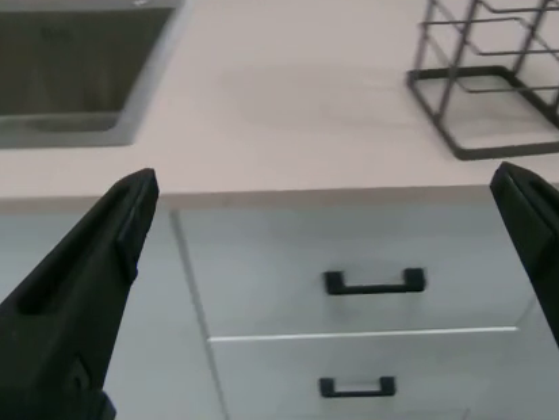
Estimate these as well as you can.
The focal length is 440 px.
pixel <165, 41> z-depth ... 56.4 centimeters
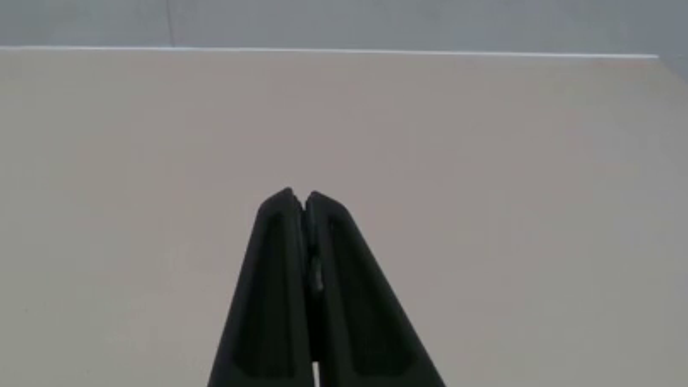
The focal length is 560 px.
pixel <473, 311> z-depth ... 37.5 centimeters
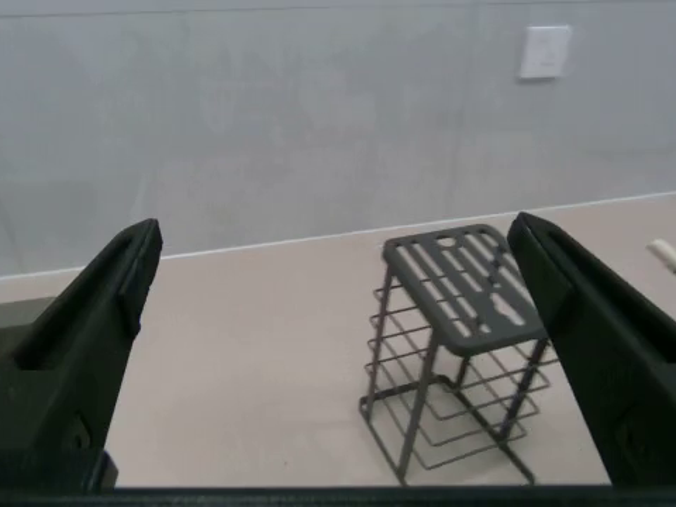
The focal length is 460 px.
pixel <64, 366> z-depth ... 7.6 centimeters
